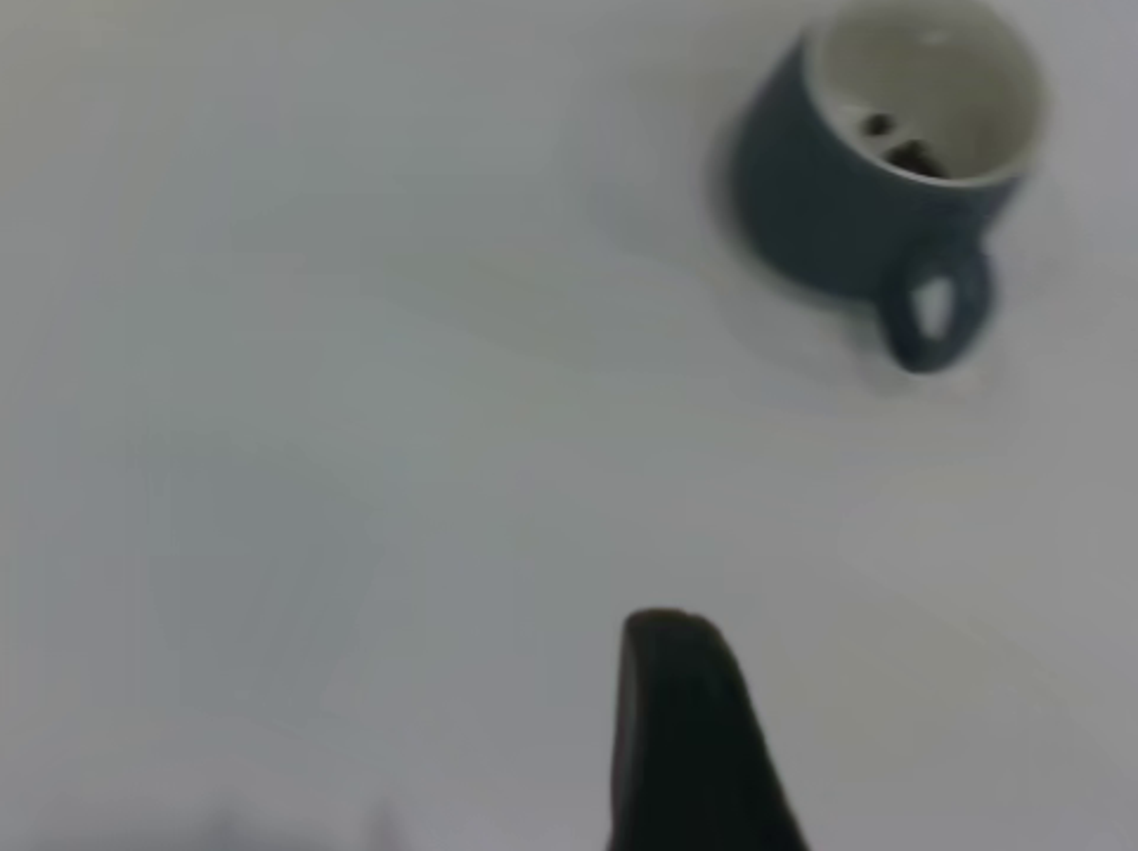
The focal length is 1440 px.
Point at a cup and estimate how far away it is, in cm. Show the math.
Pixel: (848, 195)
Endpoints: (784, 63), (993, 222)
Span in pixels = sqrt((993 - 784)^2 + (222 - 63)^2) = 263 px
True span ≈ 8.5 cm
Distance = focal length * true span / span in pixels = 1440 * 8.5 / 263 = 46.5 cm
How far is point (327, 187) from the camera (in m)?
0.544
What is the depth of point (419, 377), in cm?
51.7
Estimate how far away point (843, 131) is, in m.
0.458
